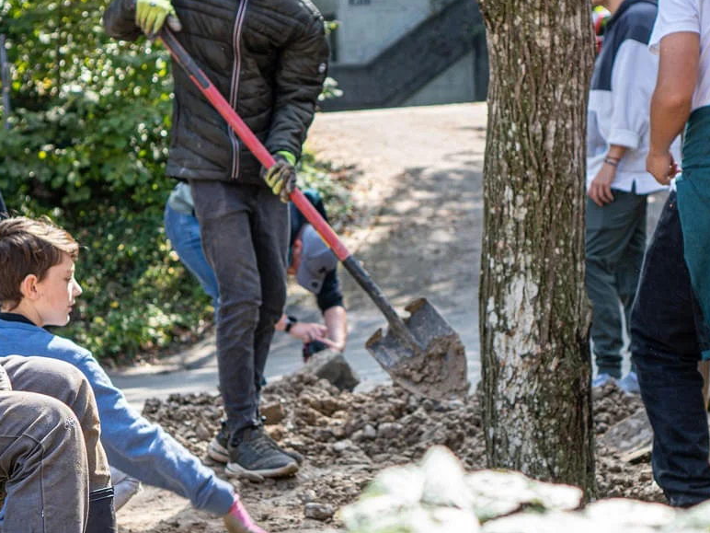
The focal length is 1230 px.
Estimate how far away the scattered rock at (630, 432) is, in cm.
474.2
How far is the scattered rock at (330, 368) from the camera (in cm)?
631.6
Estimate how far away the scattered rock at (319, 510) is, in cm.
405.9
